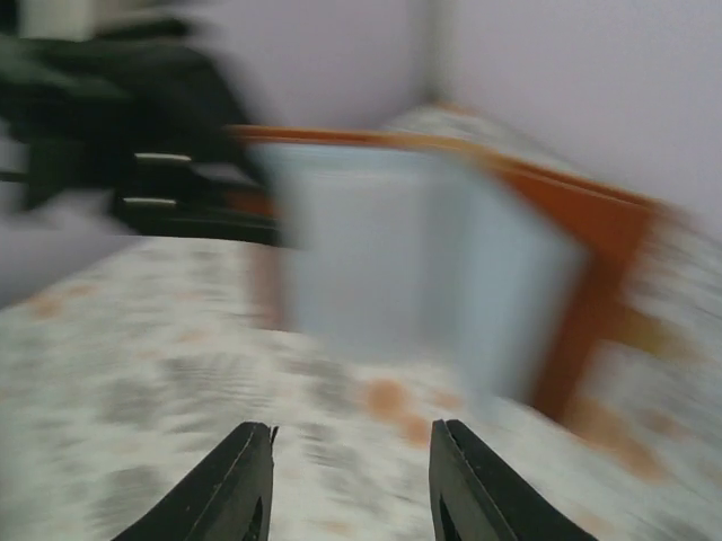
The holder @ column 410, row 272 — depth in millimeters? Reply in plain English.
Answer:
Seen from the camera, the holder @ column 410, row 272 lies at a depth of 192 millimeters.
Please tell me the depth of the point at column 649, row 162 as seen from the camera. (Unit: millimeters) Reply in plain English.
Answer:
The camera's distance to the point at column 649, row 162 comes out to 541 millimeters.
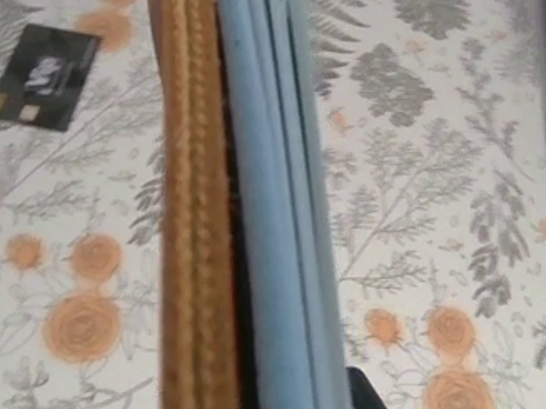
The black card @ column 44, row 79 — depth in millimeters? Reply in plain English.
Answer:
Seen from the camera, the black card @ column 44, row 79 lies at a depth of 466 millimeters.
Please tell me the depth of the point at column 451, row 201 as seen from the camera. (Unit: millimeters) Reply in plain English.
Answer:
The camera's distance to the point at column 451, row 201 comes out to 460 millimeters.
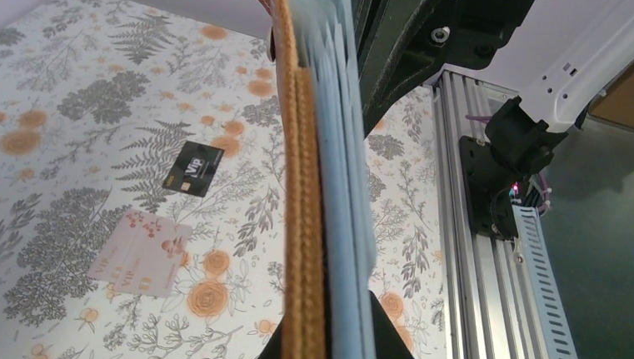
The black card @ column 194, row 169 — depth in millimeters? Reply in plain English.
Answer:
Seen from the camera, the black card @ column 194, row 169 lies at a depth of 472 millimeters.
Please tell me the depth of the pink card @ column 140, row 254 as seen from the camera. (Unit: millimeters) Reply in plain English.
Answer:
The camera's distance to the pink card @ column 140, row 254 comes out to 388 millimeters.
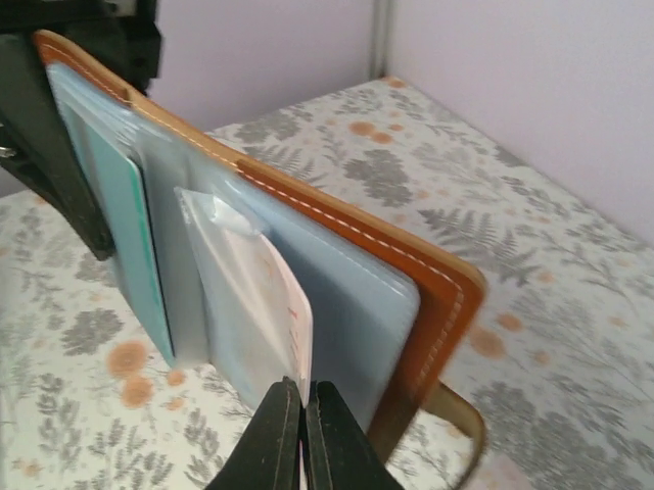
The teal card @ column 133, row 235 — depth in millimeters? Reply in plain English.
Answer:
Seen from the camera, the teal card @ column 133, row 235 lies at a depth of 137 millimeters.
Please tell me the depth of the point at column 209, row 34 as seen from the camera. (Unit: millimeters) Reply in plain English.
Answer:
The camera's distance to the point at column 209, row 34 comes out to 650 millimeters.
